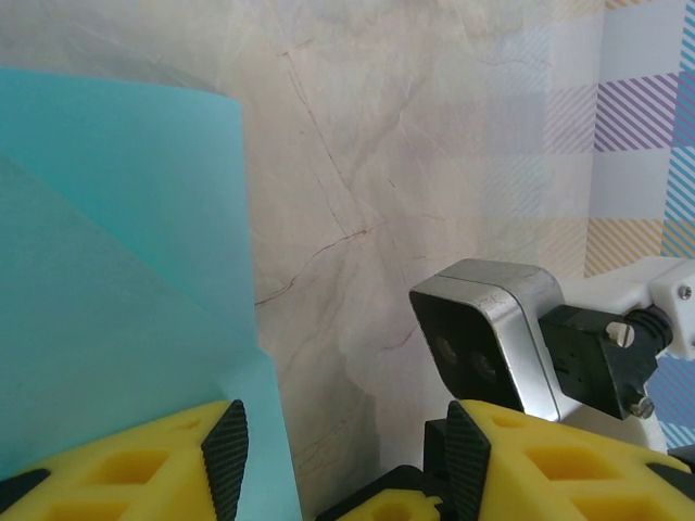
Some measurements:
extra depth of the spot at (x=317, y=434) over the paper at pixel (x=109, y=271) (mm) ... 55
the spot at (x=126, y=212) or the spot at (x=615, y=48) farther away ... spot at (x=615, y=48)
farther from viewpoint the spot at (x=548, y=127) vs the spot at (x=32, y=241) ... spot at (x=548, y=127)
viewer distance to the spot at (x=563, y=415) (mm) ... 105
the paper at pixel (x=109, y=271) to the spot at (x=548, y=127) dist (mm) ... 339
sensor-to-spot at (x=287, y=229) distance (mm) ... 112
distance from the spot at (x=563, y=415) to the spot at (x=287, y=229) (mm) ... 84
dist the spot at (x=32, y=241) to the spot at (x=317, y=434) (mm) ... 95
